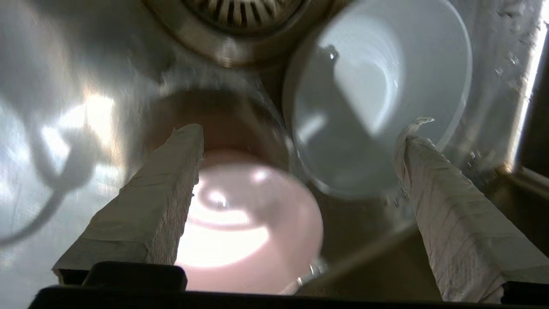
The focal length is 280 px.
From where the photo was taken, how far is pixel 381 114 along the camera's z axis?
0.781ft

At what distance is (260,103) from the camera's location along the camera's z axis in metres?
0.201

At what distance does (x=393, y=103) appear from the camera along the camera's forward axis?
0.775 feet

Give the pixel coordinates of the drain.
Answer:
[240, 25]

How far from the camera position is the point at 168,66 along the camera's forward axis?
0.177 meters

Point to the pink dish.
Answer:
[245, 222]

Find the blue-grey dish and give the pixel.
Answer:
(372, 98)
